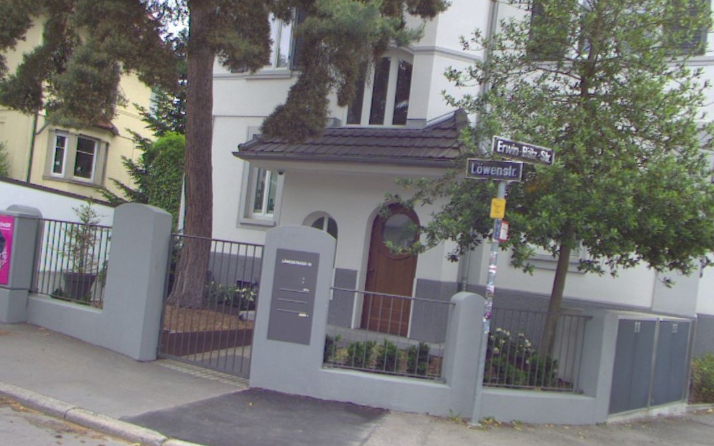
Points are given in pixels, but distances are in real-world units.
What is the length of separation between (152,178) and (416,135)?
13.1m

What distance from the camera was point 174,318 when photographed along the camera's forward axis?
974 centimetres

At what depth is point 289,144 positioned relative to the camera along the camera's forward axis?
825 cm

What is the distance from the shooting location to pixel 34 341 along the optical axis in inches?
307

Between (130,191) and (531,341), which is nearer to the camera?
(531,341)

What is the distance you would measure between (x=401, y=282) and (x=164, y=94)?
618 centimetres

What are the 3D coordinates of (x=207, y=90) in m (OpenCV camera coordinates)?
(-2.40, -2.02, 10.54)

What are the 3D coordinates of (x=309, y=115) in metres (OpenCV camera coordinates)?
(-0.60, -1.30, 8.33)

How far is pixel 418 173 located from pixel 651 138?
394 centimetres

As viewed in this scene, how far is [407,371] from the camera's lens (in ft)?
26.1

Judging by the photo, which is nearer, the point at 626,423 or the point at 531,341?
the point at 626,423

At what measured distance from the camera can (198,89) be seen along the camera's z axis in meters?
10.5

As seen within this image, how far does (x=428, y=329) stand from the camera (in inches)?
442

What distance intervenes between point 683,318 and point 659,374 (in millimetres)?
1587

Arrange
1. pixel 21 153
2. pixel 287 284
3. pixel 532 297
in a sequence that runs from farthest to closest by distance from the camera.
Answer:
pixel 21 153 → pixel 532 297 → pixel 287 284

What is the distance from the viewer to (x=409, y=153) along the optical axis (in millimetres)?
11053

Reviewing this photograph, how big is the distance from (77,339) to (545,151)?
6.06 m

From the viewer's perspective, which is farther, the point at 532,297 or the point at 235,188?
the point at 235,188

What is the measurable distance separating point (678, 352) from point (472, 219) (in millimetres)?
4623

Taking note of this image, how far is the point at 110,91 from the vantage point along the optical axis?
22.2 feet

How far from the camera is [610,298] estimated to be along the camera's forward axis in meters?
11.0

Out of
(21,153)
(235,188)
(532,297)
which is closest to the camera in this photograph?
(532,297)

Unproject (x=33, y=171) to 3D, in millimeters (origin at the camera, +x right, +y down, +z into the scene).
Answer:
(-12408, -1889, 24877)
